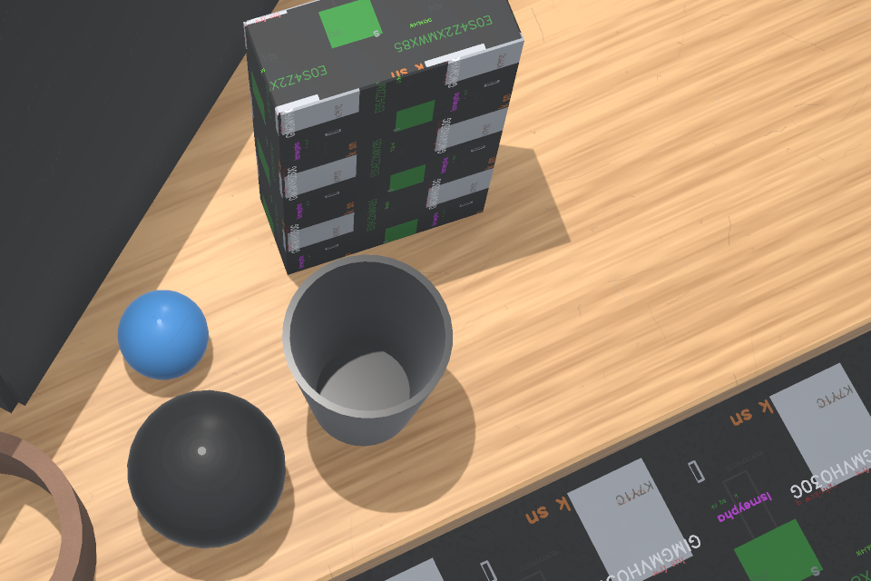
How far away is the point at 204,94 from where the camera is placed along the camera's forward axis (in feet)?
2.653

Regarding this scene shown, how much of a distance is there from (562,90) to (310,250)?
0.503ft

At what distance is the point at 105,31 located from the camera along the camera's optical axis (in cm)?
64.5

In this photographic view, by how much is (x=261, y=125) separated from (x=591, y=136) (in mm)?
198

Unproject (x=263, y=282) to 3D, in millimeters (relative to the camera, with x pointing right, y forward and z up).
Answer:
(-79, 805, 4)

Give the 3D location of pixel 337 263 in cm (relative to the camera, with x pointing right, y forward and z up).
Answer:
(-4.0, 71.3, 1.1)

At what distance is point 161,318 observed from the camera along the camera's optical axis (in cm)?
75.6

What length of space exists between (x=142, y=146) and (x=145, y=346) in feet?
0.283

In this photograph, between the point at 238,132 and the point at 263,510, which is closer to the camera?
the point at 263,510

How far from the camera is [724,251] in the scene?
824mm

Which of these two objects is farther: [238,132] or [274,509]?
[238,132]

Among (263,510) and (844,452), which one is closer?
(263,510)

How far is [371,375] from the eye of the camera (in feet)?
2.594

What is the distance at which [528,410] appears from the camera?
0.794 metres

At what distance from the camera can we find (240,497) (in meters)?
0.716

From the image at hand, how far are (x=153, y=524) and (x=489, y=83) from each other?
0.230 metres

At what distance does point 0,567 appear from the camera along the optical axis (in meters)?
0.758

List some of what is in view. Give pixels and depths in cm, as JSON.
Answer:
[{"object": "cup", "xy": [366, 345], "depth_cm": 79.3}, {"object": "box", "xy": [376, 118], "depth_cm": 67.1}]
